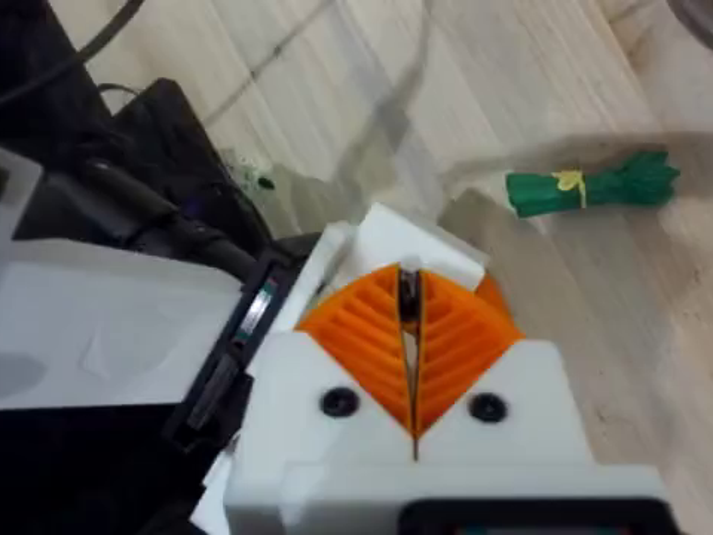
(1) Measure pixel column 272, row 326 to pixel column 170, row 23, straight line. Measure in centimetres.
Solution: Pixel column 272, row 326 and pixel column 170, row 23 are 32.1 centimetres apart.
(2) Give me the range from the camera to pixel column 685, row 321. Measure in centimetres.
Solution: The photo places pixel column 685, row 321 at a depth of 33.5 centimetres.
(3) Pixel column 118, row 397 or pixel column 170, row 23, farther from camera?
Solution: In this photo, of pixel column 118, row 397 and pixel column 170, row 23, the more distant one is pixel column 170, row 23.
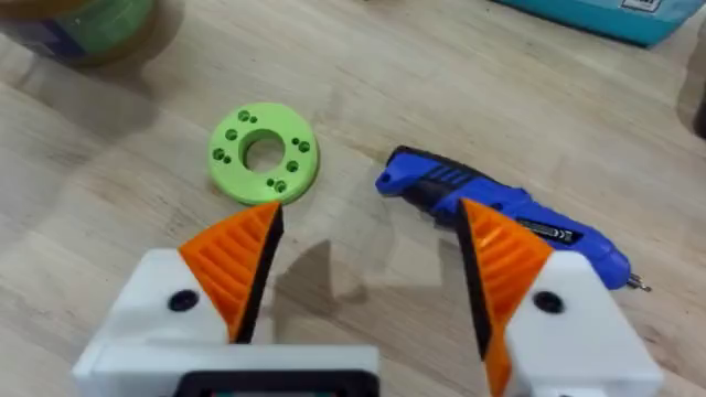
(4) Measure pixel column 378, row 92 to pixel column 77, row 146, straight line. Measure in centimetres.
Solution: Pixel column 378, row 92 and pixel column 77, row 146 are 26.3 centimetres apart.
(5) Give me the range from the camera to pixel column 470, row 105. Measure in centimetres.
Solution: The photo places pixel column 470, row 105 at a depth of 36.9 centimetres.
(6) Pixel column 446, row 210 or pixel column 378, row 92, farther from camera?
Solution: In this photo, of pixel column 446, row 210 and pixel column 378, row 92, the more distant one is pixel column 378, row 92.
